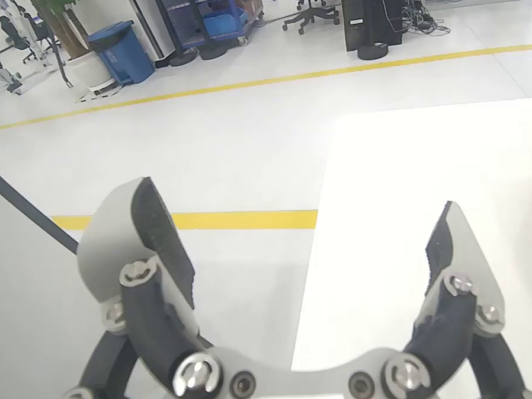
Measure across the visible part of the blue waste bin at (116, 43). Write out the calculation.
True size ≈ 40.9 cm
Edges: (105, 63), (141, 45)
Size in pixels = √((141 - 105)² + (63 - 45)²) = 40 px
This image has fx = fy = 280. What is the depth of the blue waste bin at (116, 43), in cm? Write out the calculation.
Distance = focal length × true size / size in pixels = 280 × 40.9 / 40 = 286.3 cm
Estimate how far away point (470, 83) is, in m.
1.723
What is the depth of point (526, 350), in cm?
25.4
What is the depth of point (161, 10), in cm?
287.7
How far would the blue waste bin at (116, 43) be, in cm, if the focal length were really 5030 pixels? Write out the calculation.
Distance = focal length × true size / size in pixels = 5030 × 40.9 / 40 = 5143.2 cm
